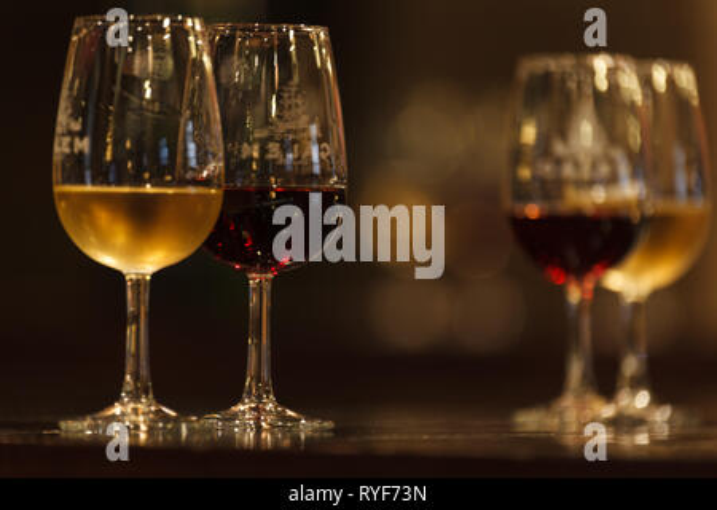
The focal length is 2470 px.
Please estimate how far the wine glass @ <139, 174> lies from the spot at <260, 139>. Answer: 52 mm.
How far away from the viewer does the dark red wine @ <258, 228> sit? Answer: 968 mm.
Could you work out the distance between the dark red wine @ <258, 228> and the spot at <574, 244>? Answer: 192 mm.
So how far away from us is the wine glass @ <139, 174> in this picture? Answer: 929 mm.
Need depth of the glass base @ <128, 418> from the camera. Answer: 922 mm.
At what distance from the camera does the amber white wine @ <137, 223> appear? Answer: 937 mm.
how far is the glass of red wine @ <271, 177> from the glass base @ <128, 418> in real life Answer: 109 mm.
